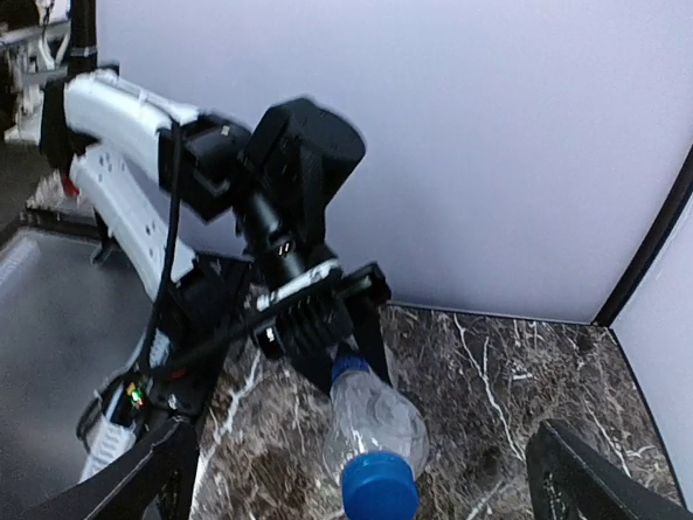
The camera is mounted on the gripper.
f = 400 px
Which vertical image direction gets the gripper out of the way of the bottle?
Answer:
Up
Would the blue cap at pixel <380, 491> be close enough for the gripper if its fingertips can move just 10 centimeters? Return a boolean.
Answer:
True
